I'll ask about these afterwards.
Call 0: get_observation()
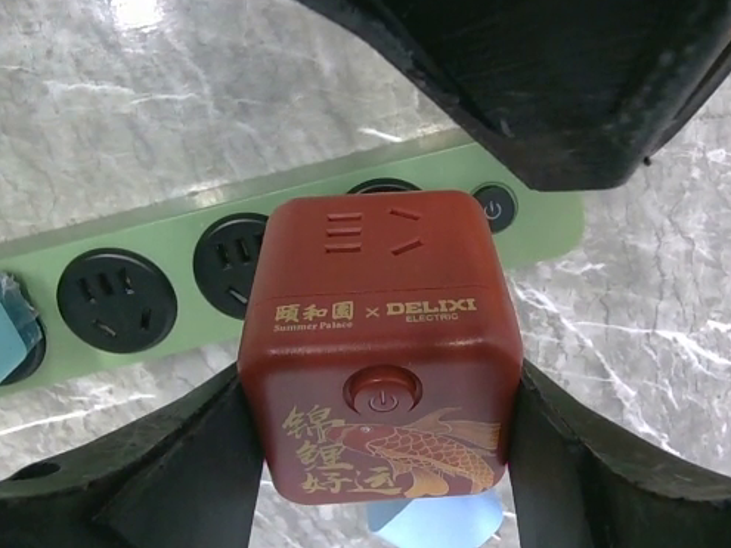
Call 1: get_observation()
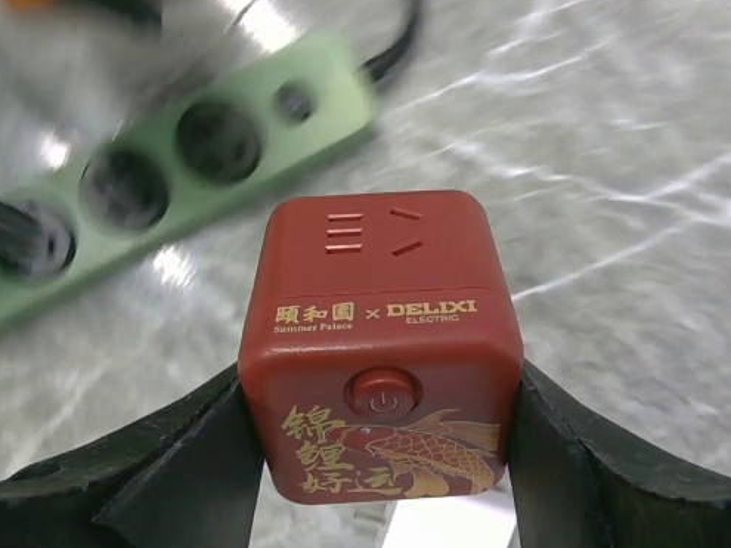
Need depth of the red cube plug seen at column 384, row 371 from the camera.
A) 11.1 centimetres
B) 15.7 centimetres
A
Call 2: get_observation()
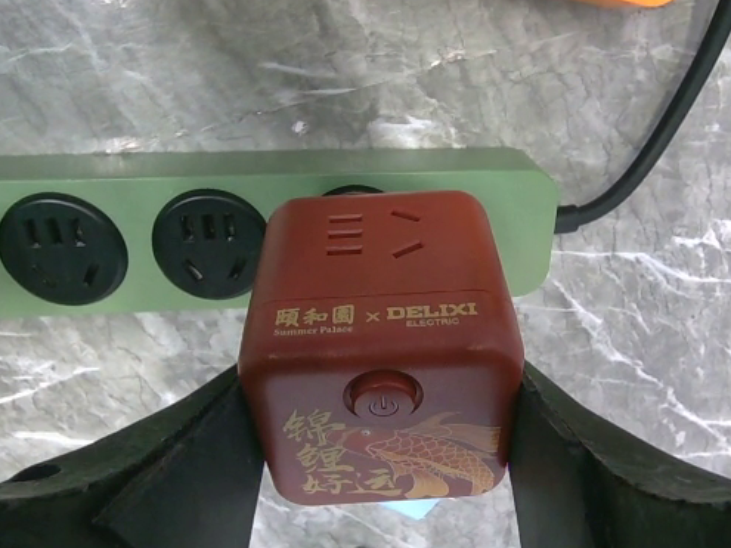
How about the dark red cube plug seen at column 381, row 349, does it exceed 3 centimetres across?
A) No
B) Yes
B
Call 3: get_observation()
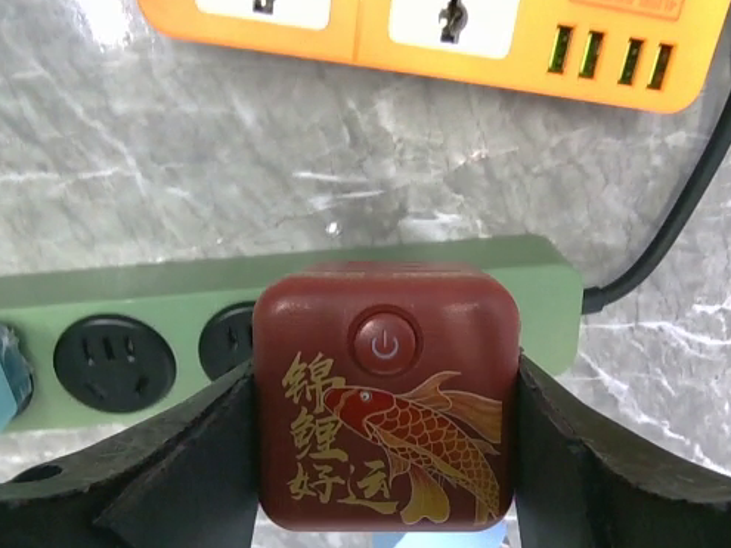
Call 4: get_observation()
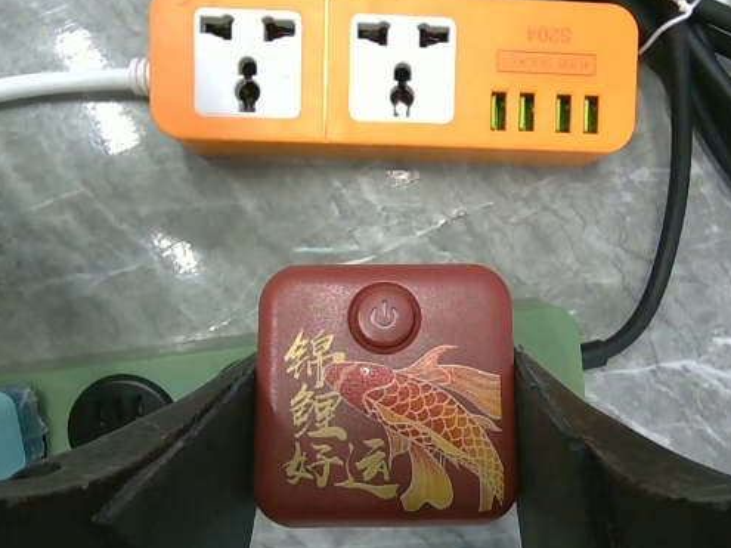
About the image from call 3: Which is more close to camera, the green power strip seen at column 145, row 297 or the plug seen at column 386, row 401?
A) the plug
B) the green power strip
A
